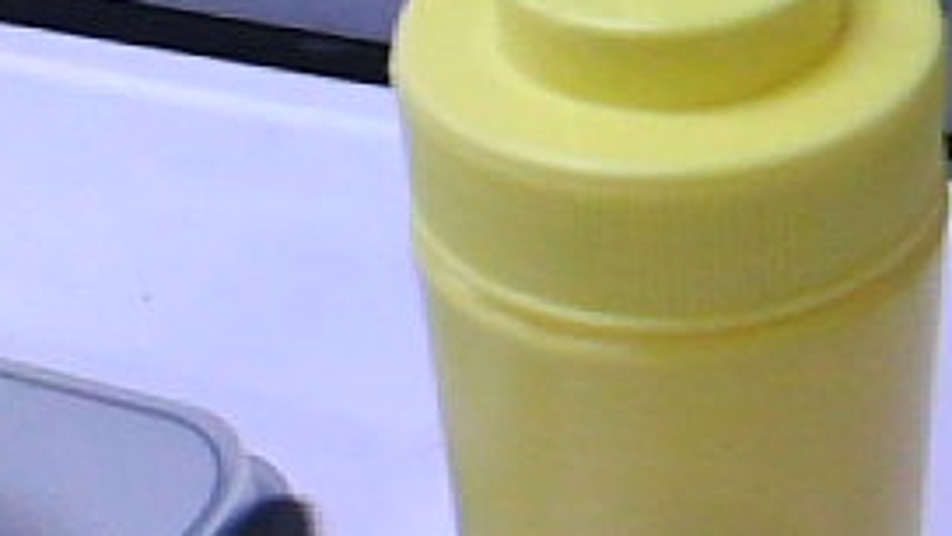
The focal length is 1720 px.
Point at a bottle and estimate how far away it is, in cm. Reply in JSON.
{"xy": [670, 89], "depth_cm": 16.9}
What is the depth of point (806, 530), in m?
0.189
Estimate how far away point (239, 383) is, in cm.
38.5
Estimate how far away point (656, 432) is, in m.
0.176
